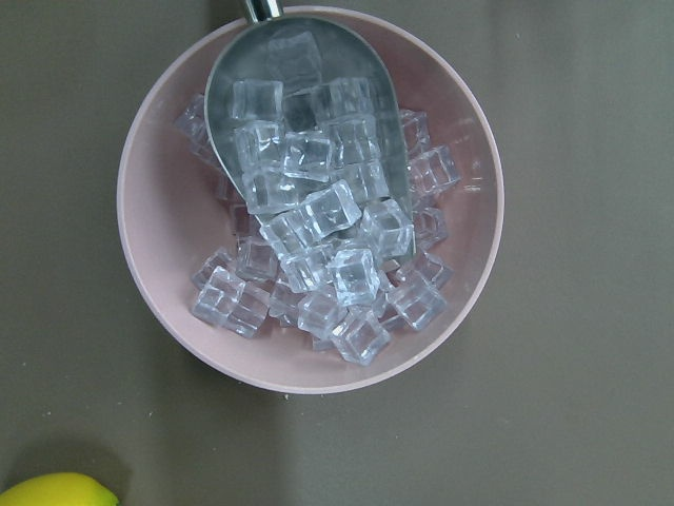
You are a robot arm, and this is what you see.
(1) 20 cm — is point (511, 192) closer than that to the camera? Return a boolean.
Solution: false
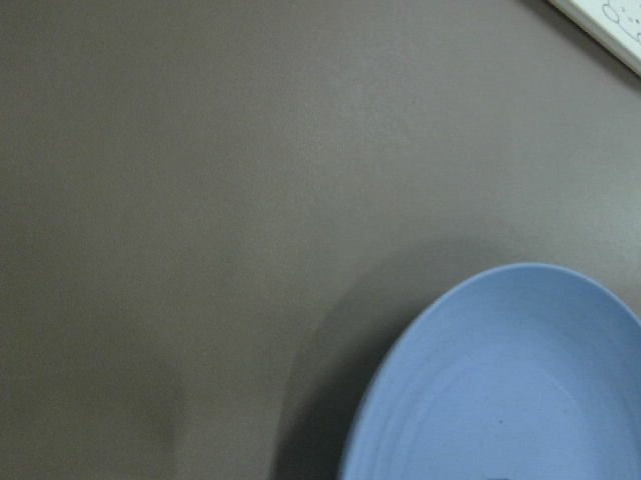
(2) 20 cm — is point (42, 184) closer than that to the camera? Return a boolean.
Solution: true
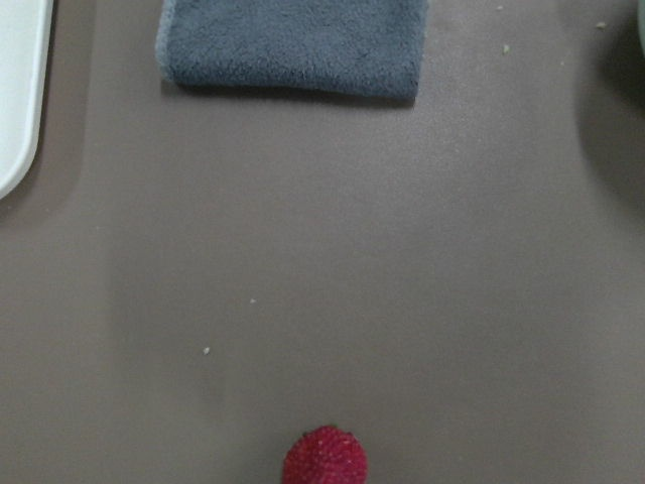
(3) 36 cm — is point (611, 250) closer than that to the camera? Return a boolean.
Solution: true
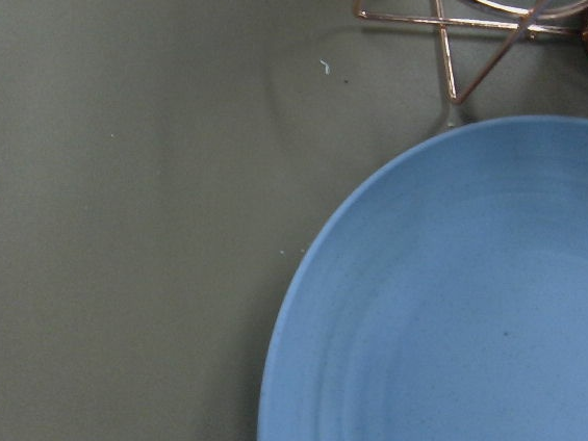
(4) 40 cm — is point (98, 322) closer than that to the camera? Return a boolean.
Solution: true
